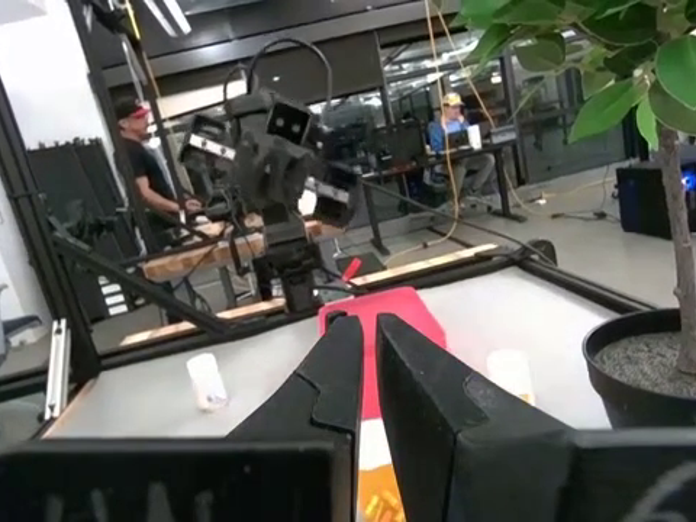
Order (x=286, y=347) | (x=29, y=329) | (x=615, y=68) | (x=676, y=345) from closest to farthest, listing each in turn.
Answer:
(x=615, y=68) → (x=676, y=345) → (x=286, y=347) → (x=29, y=329)

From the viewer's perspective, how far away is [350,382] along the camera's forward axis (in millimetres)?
73

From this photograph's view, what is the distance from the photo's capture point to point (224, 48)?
4.518 m

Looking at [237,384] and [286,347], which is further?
[286,347]

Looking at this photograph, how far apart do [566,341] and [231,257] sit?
1379mm

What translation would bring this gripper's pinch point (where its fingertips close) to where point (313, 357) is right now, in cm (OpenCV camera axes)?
(-1.3, -0.1, -2.7)

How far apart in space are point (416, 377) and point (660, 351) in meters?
0.311

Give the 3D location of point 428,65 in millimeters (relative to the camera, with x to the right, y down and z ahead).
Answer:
(804, -1962, 4811)

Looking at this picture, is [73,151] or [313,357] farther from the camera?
[73,151]

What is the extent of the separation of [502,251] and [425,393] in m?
0.818

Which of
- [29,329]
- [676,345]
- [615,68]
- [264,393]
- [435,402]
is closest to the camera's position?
[435,402]

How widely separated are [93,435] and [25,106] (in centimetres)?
387.1

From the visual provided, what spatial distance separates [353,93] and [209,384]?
458.6 centimetres

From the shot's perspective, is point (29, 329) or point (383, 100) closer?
point (29, 329)

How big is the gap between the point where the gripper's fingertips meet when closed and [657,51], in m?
0.186

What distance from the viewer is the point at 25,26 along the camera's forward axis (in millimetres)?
3375

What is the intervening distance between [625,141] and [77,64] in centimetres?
518.8

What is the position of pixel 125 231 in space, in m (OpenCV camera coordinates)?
(-1.046, -0.139, 2.197)

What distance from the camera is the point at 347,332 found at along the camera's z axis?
0.312 ft

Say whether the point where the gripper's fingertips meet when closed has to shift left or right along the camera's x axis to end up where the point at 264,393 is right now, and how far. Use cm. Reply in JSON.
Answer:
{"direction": "left", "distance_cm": 10.6}

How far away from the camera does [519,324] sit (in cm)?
59.6

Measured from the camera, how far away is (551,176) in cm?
513.4

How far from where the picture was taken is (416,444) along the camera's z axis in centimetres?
7.7

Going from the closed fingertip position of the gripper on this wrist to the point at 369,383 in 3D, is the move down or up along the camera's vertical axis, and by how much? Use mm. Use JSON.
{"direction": "down", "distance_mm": 98}

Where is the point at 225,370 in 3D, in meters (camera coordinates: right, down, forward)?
(-0.170, 0.151, 0.655)

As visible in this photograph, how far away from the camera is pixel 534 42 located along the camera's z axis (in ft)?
0.834

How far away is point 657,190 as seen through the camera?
10.470 ft
